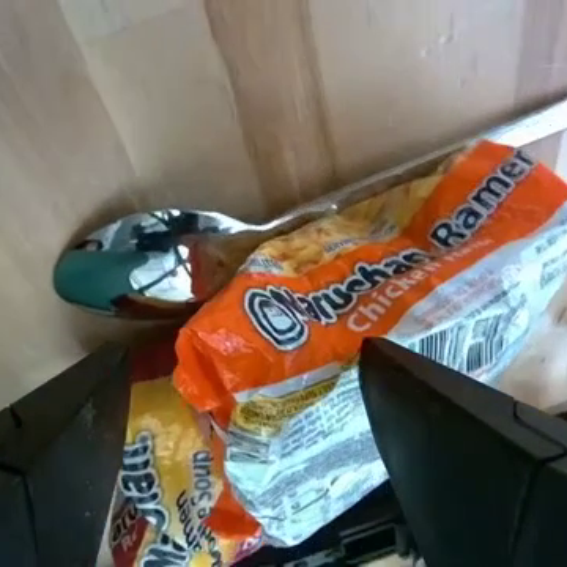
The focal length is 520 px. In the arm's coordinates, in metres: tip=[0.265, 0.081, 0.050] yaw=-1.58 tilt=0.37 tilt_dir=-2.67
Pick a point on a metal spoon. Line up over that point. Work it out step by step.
Metal spoon: at (129, 274)
Where the gripper would land: (244, 323)
Gap right in the picture ≈ -0.026 m
Gap up in the picture ≈ -0.012 m (measured in the arm's xy plane; from this camera angle, the point appears above the landing spot)
Picture right, in the arm's axes = (cos(yaw), sin(yaw)) = (cos(-1.58), sin(-1.58)) = (-0.009, -1.000)
Picture up, in the arm's axes = (-sin(yaw), cos(yaw)) = (1.000, -0.009)
Move = gap right × picture right + gap up × picture up = -0.026 × (-0.009, -1.000) + (-0.012) × (1.000, -0.009) = (-0.012, 0.026) m
New position = tip + move = (0.265, 0.081) + (-0.012, 0.026) = (0.253, 0.107) m
Length of the move = √((-0.012)² + 0.026²) = 0.029 m
Lined up before the move (within 0.02 m)? 0.029 ≥ 0.02, so no
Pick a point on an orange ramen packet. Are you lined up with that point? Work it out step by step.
Orange ramen packet: at (318, 350)
Where the gripper would land: (244, 323)
Gap right in the picture ≈ 0.016 m
Gap up in the picture ≈ -0.005 m
Picture right, in the arm's axes = (cos(yaw), sin(yaw)) = (cos(-1.58), sin(-1.58)) = (-0.009, -1.000)
Picture up, in the arm's axes = (-sin(yaw), cos(yaw)) = (1.000, -0.009)
Move = gap right × picture right + gap up × picture up = 0.016 × (-0.009, -1.000) + (-0.005) × (1.000, -0.009) = (-0.005, -0.016) m
New position = tip + move = (0.265, 0.081) + (-0.005, -0.016) = (0.260, 0.065) m
Length of the move = √((-0.005)² + (-0.016)²) = 0.017 m
Lined up (within 0.02 m)? 0.017 < 0.02, so yes
